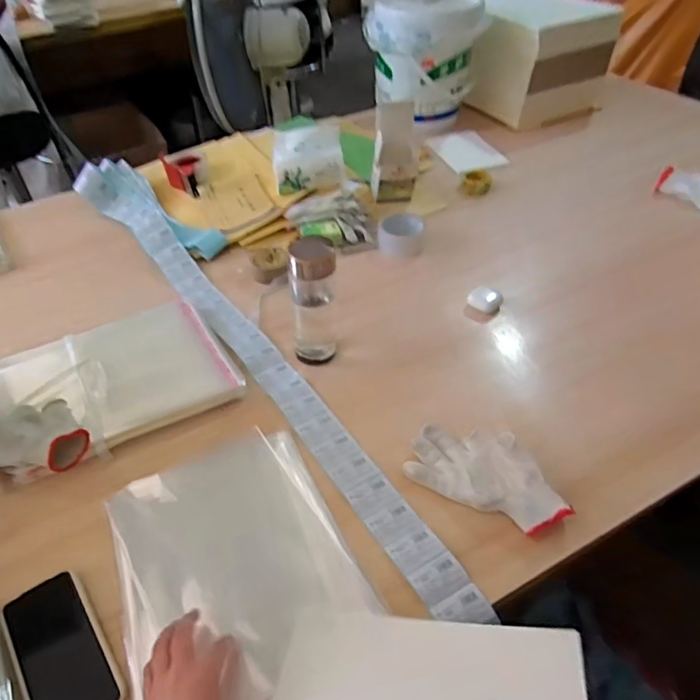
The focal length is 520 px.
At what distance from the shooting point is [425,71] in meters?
1.310

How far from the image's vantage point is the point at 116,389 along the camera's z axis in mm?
716

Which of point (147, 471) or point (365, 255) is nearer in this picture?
point (147, 471)

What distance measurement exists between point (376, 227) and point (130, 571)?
2.529ft

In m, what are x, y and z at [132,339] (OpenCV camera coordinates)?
(-0.349, -0.013, 0.795)

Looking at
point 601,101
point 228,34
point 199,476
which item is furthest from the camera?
point 601,101

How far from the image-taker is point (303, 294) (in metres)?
0.754

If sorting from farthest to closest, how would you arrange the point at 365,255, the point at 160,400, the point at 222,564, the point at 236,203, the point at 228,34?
the point at 228,34, the point at 236,203, the point at 365,255, the point at 160,400, the point at 222,564

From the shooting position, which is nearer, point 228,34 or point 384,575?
point 384,575

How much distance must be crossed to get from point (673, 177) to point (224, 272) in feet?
3.047

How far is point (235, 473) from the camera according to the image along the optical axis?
0.640 metres

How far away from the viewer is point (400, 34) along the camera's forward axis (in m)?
1.278

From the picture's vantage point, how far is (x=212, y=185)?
1.154m

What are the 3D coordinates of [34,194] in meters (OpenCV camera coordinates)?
(-1.221, -0.589, 1.951)

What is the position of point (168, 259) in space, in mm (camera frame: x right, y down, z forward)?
(-345, -163, 964)

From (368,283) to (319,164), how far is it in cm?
33.6

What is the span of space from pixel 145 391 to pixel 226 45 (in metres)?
1.085

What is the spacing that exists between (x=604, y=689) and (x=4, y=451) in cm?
111.0

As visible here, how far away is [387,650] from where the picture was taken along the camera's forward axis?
481mm

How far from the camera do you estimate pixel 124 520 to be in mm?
591

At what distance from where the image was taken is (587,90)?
5.129 ft

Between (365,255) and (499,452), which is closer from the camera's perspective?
(499,452)

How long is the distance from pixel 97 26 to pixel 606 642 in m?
2.840
